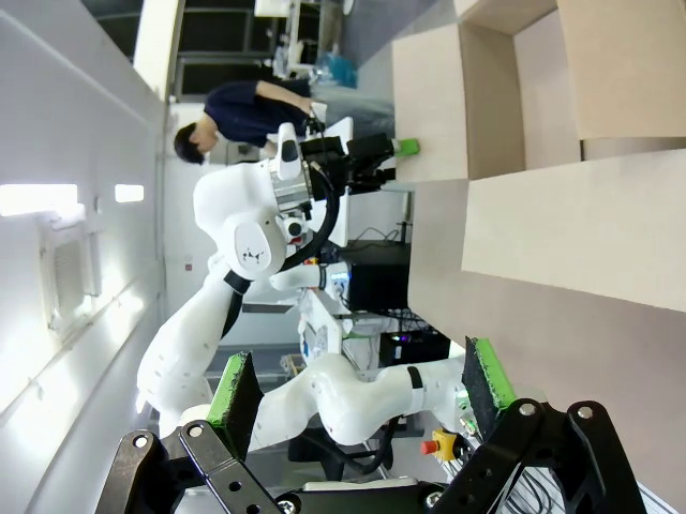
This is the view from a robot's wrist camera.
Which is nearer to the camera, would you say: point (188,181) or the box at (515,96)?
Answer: The box at (515,96).
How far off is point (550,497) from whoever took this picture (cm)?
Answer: About 57.4 cm.
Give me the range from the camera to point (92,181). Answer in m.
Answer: About 2.804 m.
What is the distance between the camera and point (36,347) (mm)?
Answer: About 1800 mm.
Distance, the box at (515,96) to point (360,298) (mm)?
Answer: About 1592 mm.
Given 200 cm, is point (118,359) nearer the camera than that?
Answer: No.
